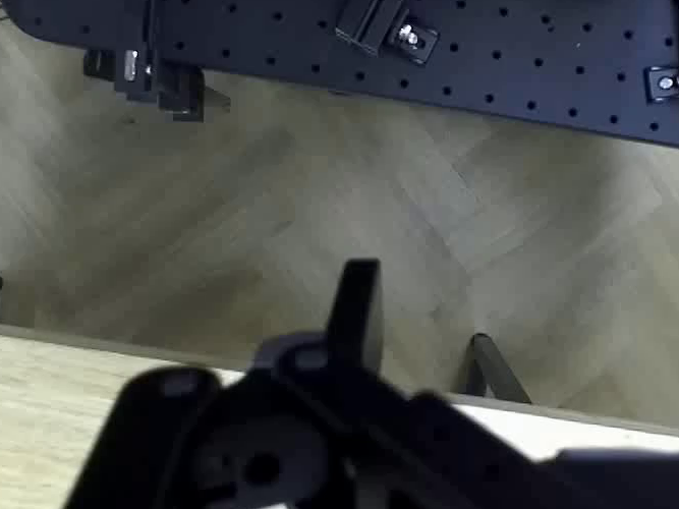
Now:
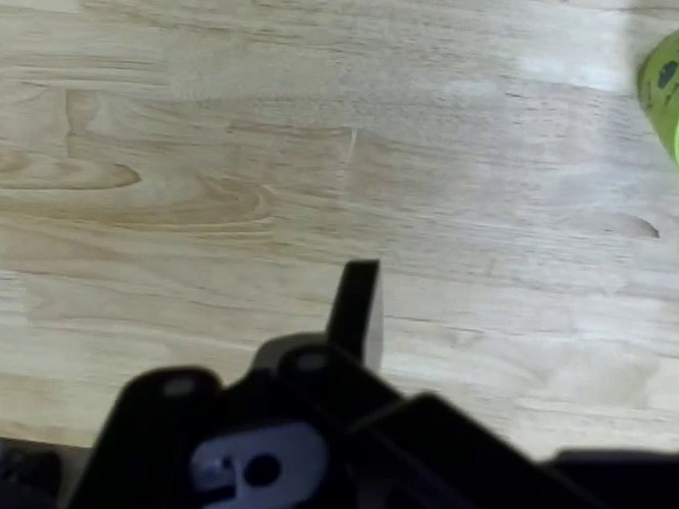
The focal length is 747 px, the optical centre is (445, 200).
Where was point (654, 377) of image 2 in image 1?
out of view
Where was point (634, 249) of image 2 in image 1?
out of view
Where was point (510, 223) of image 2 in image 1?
out of view
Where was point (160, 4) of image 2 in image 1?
out of view
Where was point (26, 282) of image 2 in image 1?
out of view
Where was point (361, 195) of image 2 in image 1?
out of view
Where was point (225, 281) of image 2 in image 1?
out of view
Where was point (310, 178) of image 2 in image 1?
out of view
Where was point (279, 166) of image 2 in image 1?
out of view
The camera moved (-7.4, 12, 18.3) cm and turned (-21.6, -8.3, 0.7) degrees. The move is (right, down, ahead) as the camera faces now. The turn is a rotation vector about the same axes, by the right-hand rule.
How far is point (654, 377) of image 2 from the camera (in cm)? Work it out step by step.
In image 1: out of view, so can't triangulate
Depth ≈ 59.0 cm
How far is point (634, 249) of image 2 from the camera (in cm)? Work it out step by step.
In image 1: out of view, so can't triangulate
Depth ≈ 54.1 cm
